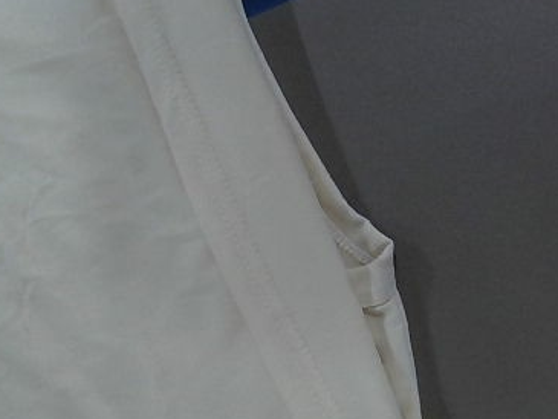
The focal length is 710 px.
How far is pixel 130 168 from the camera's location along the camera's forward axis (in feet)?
1.11

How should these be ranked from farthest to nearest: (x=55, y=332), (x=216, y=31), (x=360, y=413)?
(x=55, y=332), (x=216, y=31), (x=360, y=413)

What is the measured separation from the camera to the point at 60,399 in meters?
0.35

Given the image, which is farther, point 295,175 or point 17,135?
point 17,135

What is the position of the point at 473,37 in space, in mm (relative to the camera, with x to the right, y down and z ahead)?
(79, -70, 285)

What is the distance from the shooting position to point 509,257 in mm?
280

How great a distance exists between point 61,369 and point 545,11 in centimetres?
27.0

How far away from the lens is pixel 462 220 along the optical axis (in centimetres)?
28.7

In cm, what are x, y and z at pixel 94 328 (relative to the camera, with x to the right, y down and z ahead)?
(-8.8, 5.7, 34.4)

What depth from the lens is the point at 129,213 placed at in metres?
0.34

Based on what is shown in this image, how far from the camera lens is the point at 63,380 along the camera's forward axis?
0.35 m

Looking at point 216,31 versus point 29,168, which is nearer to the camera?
point 216,31

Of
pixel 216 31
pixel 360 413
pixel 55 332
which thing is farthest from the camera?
pixel 55 332

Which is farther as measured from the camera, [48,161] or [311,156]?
[48,161]

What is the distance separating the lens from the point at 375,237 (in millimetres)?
301

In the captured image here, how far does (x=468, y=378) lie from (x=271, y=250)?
0.330 feet

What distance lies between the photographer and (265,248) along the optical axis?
0.31m

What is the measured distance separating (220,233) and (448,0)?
0.14 metres

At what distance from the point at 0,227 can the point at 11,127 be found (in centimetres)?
4.9

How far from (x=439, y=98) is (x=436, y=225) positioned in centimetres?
5.2

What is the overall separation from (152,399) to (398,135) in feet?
0.55

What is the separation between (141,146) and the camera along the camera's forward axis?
337mm

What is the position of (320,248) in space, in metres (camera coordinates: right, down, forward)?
(0.018, 0.017, 0.301)
